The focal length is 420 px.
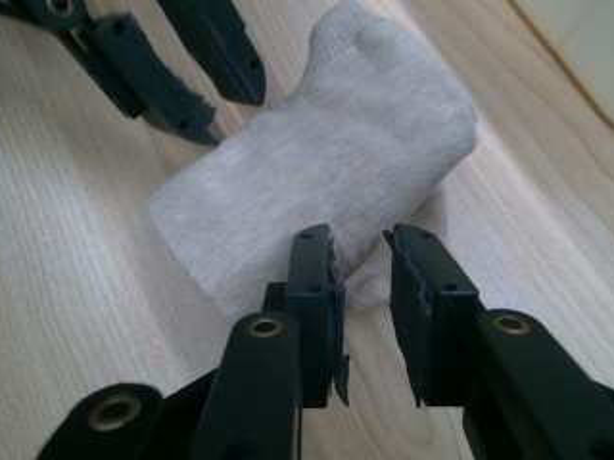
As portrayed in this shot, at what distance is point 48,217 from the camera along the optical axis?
0.145 metres

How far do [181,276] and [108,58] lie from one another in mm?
68

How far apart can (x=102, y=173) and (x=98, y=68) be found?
5.4cm

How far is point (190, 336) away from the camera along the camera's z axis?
0.134 metres

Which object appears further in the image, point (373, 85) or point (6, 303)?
point (6, 303)

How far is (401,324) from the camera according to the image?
0.085 m

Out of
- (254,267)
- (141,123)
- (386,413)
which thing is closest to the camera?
(254,267)

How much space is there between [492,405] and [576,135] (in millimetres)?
138

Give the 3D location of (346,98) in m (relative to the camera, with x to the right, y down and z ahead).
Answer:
(0.009, -0.030, 0.094)

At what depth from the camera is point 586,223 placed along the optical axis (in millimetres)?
147

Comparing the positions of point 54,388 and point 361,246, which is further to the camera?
point 54,388

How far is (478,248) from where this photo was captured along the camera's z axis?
14.4 cm

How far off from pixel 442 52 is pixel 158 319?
147 millimetres

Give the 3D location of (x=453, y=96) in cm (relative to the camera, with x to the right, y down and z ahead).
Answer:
(3.2, -2.9, 9.0)

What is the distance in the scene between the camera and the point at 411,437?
0.413ft

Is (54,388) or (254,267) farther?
(54,388)

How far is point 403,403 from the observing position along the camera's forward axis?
0.129 meters

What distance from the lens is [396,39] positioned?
92mm

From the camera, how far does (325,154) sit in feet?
0.302

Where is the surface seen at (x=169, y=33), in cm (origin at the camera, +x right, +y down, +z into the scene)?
(-5.4, -7.8, 16.7)

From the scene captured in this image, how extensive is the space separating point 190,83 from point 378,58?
9.1 cm

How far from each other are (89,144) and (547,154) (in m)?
0.170

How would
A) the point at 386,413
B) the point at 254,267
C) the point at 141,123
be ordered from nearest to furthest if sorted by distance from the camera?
the point at 254,267, the point at 386,413, the point at 141,123
